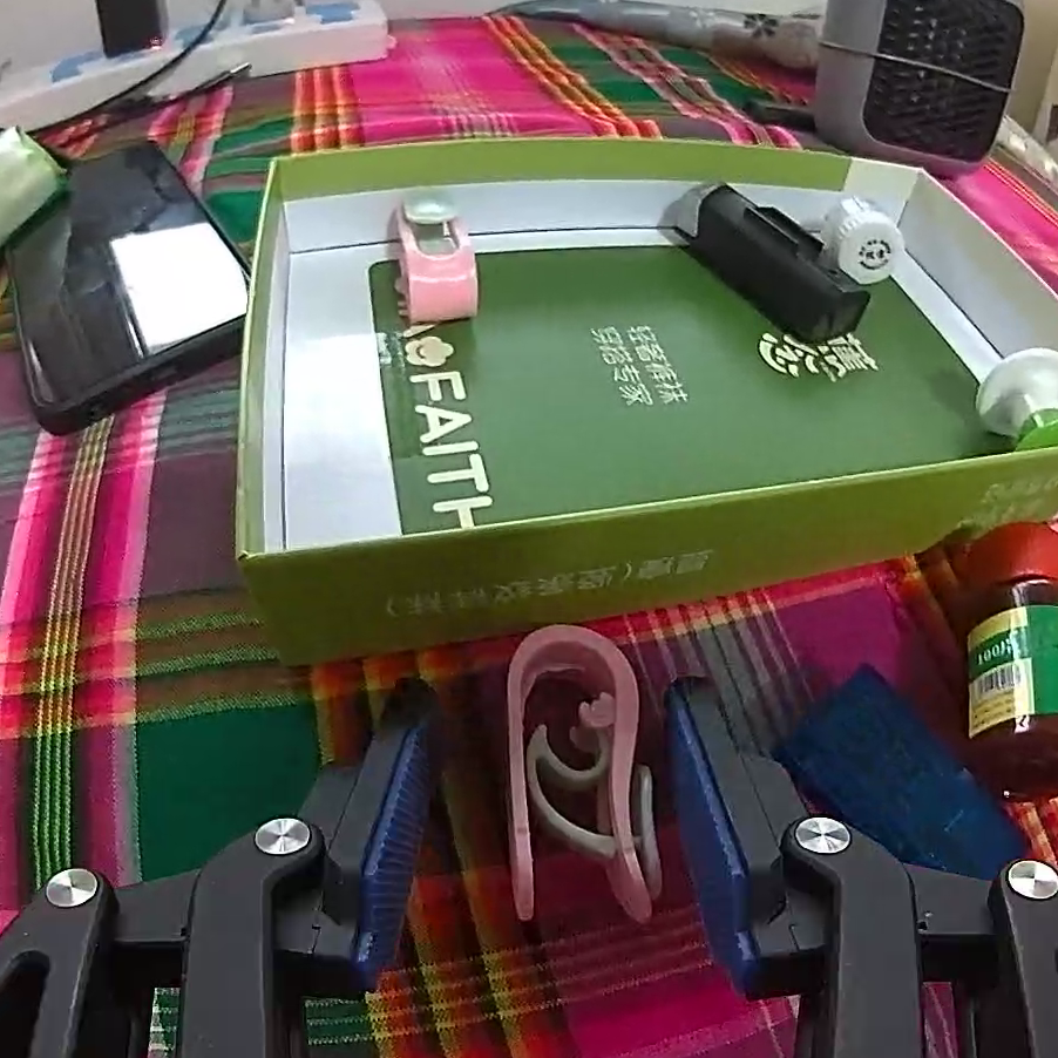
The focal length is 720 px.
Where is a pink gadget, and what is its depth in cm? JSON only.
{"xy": [435, 264], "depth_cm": 17.6}
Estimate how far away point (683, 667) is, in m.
0.14
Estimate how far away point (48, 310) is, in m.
0.18
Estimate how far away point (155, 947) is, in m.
0.06
